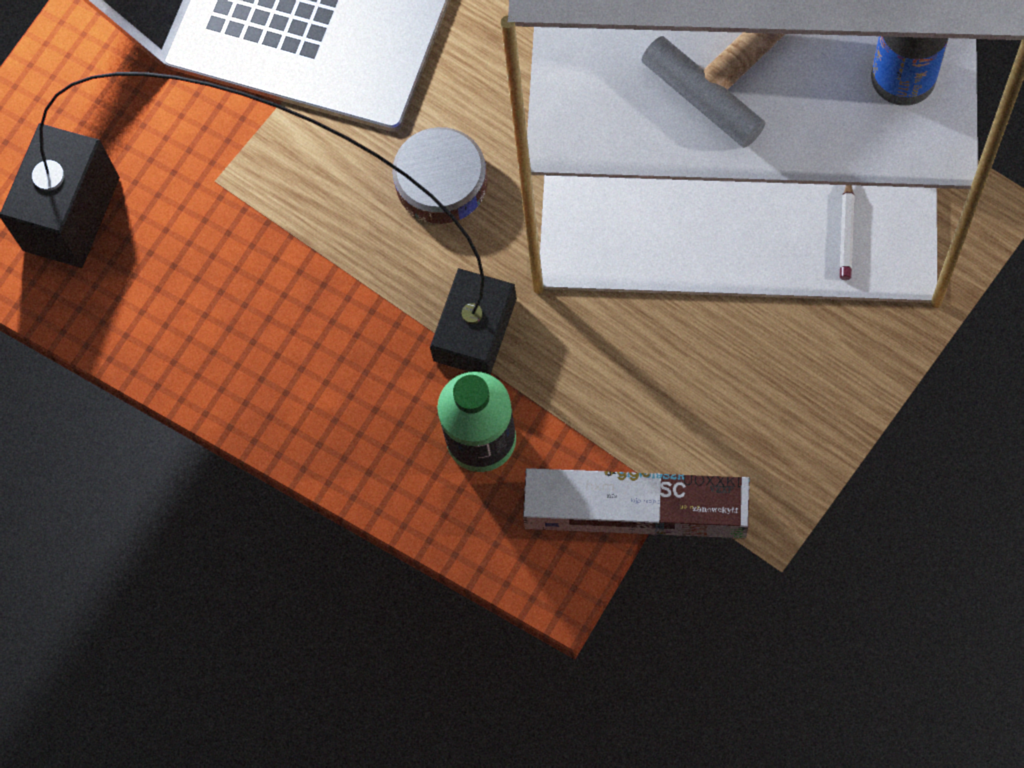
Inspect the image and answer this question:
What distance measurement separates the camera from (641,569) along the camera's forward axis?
2.62 m

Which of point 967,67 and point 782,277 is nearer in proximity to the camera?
point 967,67

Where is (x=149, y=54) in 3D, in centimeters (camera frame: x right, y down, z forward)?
(-34.1, -31.0, 203.4)

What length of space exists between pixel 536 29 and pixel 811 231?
1.148 feet

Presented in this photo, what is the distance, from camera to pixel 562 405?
1.92 meters

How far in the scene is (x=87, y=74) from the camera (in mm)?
2058

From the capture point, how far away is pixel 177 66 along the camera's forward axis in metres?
2.04

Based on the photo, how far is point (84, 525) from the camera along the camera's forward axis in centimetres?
267.4

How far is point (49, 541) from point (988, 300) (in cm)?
120.4

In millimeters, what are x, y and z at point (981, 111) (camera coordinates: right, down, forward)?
(605, -351, 2793)

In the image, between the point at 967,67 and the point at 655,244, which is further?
the point at 655,244

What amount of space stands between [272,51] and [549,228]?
0.32 meters

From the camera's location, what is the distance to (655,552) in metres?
2.62

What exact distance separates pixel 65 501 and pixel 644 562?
720mm

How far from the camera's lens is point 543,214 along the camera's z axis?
1976 millimetres

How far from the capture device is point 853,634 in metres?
2.58

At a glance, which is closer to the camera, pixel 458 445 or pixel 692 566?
pixel 458 445
